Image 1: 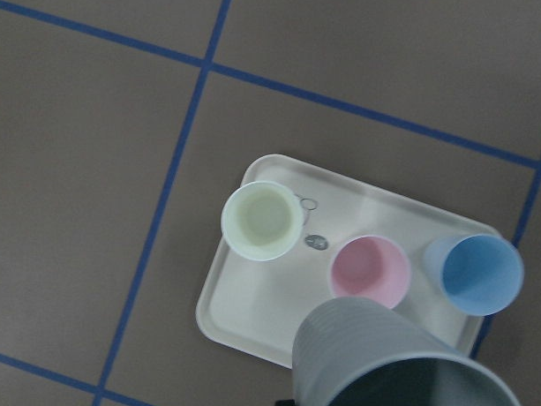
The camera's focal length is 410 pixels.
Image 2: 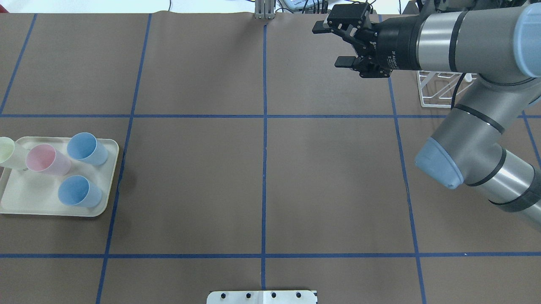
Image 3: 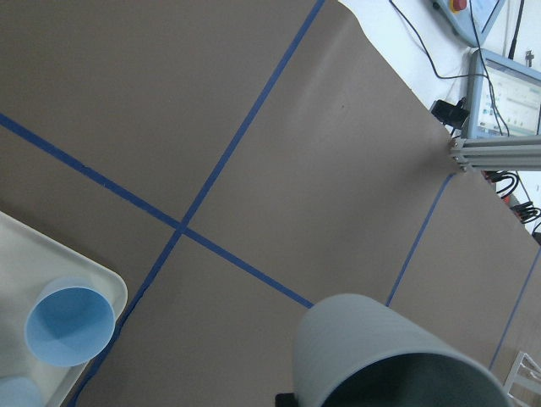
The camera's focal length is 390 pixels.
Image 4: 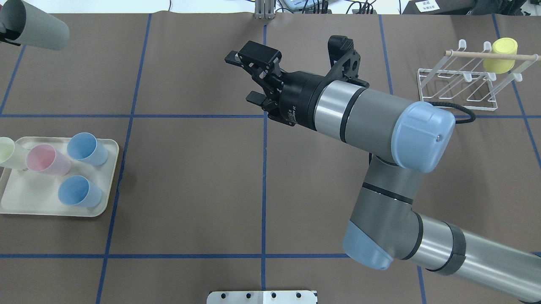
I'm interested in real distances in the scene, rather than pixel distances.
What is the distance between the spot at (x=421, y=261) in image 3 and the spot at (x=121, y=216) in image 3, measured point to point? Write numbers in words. fifty-four centimetres
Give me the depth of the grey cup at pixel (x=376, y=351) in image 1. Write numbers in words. twelve centimetres
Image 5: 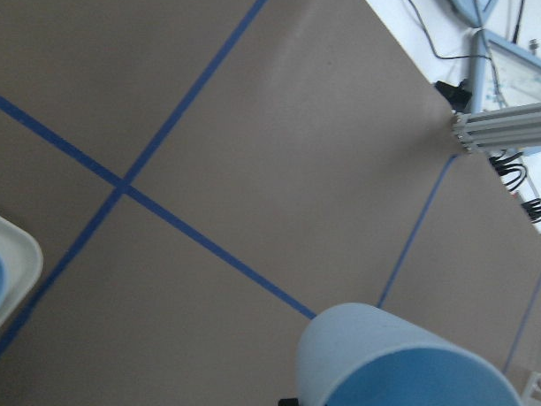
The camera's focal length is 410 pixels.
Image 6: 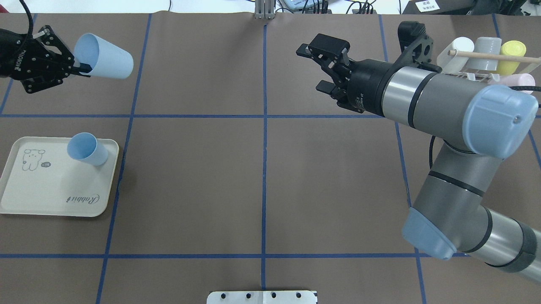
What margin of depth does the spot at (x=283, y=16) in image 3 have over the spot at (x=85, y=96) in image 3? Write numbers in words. eleven centimetres
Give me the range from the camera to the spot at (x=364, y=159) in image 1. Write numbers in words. forty-seven centimetres
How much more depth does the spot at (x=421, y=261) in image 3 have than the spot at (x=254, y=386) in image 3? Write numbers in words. sixteen centimetres
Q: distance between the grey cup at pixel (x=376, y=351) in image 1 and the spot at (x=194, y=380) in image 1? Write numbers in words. forty-one centimetres
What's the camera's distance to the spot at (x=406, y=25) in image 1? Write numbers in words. forty-seven centimetres
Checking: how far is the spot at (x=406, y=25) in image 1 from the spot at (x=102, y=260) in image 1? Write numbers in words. forty-four centimetres
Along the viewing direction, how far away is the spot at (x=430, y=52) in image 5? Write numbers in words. eighty centimetres
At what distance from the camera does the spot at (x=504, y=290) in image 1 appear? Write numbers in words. forty centimetres
